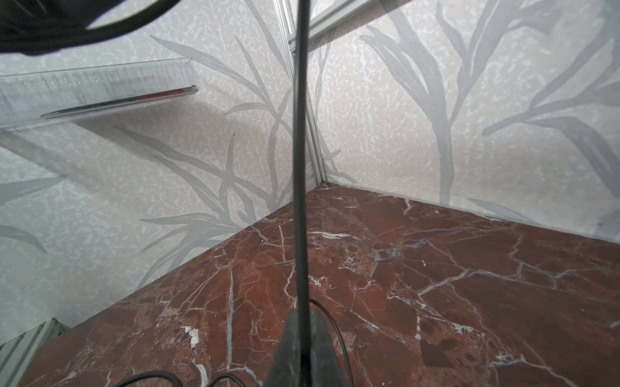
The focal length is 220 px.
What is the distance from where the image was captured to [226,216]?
62.8 cm

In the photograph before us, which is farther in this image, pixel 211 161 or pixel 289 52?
pixel 289 52

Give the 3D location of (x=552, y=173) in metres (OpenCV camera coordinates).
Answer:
(0.375, -0.030, 0.327)

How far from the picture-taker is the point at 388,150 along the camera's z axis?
533mm

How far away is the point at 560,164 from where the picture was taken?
317 mm

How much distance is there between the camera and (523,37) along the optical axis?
11.77 inches

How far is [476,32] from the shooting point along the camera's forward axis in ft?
1.095

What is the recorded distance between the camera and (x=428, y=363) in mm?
219

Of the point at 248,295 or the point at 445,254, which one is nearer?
the point at 445,254

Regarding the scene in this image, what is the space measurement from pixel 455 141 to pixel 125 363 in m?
0.639

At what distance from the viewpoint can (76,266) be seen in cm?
46.4

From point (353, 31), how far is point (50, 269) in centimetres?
79.2

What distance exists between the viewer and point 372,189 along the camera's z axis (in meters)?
0.624

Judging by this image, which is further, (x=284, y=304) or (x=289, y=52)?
(x=289, y=52)

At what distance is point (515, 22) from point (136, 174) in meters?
0.720

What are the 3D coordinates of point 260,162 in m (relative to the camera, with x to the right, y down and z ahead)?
(-0.124, -0.091, 0.658)

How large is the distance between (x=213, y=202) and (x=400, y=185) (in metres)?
0.493
